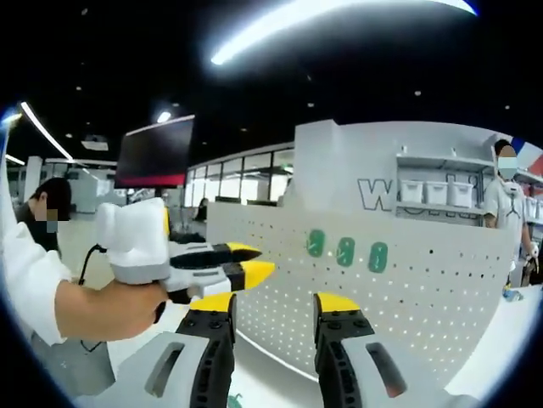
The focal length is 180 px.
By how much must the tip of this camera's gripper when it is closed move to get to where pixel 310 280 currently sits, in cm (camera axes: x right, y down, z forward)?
(5.0, 6.6, 16.4)

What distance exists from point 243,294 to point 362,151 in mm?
2780

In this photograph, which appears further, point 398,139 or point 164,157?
point 398,139

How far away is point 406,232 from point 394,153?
204.4 cm

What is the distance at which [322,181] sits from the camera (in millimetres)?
2724

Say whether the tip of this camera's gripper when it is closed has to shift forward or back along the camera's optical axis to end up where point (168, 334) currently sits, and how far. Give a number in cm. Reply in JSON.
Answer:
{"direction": "back", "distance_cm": 8.0}

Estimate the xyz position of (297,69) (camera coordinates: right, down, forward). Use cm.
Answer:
(28.3, -177.0, 172.8)

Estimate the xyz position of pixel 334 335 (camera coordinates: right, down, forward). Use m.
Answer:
(0.026, 0.055, 0.062)

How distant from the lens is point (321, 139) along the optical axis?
8.956 ft

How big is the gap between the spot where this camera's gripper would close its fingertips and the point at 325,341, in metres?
0.067

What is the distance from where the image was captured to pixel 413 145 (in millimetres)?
1918

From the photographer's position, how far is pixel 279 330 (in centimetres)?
33.2

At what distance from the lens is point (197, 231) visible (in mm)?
3028

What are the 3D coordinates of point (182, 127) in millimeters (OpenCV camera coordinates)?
(-432, -393, 701)

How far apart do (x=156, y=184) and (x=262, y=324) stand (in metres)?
0.749

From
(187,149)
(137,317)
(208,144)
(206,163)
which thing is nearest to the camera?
(137,317)

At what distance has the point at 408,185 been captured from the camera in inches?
61.17

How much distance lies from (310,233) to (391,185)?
99.95 inches

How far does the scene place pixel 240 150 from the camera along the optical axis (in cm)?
459.4

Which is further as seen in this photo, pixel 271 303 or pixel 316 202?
pixel 316 202

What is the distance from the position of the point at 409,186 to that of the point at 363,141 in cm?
124.1

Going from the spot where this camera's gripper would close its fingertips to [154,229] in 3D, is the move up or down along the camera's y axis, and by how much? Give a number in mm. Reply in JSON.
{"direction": "up", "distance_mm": 39}

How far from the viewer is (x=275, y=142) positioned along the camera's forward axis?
157.07 inches

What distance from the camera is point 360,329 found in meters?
0.062

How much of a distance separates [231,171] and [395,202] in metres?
4.423

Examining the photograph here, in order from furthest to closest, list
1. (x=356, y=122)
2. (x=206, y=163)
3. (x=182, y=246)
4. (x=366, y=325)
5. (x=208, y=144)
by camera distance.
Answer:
(x=206, y=163) → (x=208, y=144) → (x=356, y=122) → (x=182, y=246) → (x=366, y=325)

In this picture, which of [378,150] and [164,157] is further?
[378,150]
